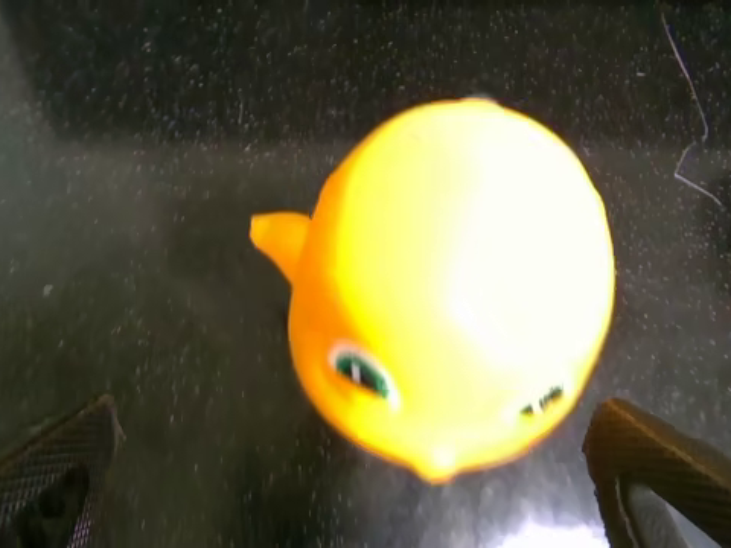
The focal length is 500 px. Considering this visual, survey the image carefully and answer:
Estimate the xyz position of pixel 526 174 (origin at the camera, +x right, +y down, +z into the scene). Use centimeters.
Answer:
(2.5, -1.6, 8.0)

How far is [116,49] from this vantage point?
25.4 centimetres

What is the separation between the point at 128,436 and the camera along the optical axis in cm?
18.7

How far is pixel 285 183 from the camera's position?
0.761 ft

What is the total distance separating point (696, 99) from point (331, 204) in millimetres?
259

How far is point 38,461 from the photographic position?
0.072 meters

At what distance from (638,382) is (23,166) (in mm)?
295

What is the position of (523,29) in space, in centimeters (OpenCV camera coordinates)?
(8.4, -13.1, 27.2)

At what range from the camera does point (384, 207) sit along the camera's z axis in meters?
0.078

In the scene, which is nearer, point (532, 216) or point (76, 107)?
point (532, 216)

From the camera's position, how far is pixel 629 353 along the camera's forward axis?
21.4 centimetres

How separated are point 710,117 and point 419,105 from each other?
0.473ft

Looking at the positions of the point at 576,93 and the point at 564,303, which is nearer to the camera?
the point at 564,303

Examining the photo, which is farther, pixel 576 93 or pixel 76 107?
pixel 576 93

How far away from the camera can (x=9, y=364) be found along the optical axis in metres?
0.193

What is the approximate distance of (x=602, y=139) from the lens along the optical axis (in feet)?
0.823

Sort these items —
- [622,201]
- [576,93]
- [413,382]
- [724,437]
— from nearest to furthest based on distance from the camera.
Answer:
[413,382] < [724,437] < [622,201] < [576,93]

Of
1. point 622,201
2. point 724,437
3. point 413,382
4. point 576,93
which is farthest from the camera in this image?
point 576,93

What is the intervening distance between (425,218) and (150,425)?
0.163 metres

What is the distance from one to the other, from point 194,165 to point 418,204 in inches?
7.27

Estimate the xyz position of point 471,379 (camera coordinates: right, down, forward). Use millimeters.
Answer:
(15, 15, 73)

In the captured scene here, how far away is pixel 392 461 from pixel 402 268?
0.139m

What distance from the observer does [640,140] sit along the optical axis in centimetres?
25.2
